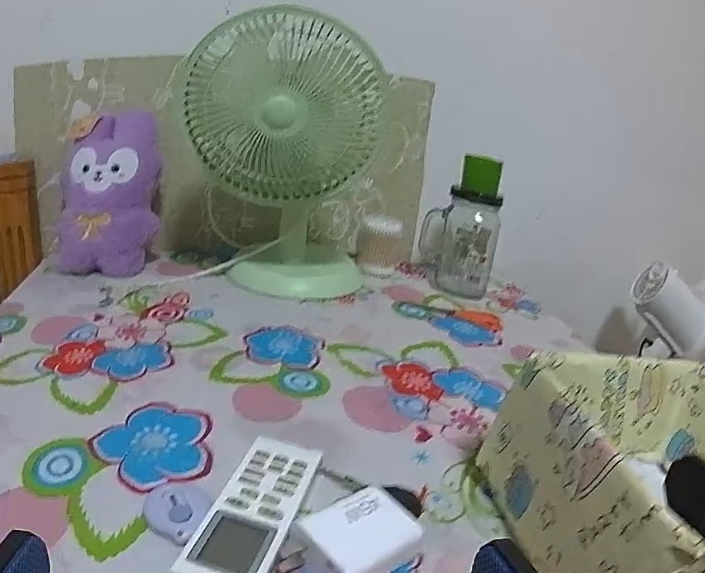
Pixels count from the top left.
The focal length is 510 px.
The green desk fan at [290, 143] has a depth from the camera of 48.9 cm.
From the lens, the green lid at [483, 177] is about 63.5 cm away.
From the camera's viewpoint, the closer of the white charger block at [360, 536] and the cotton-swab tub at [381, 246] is the white charger block.
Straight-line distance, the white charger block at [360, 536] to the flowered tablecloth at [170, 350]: 27.1 cm.
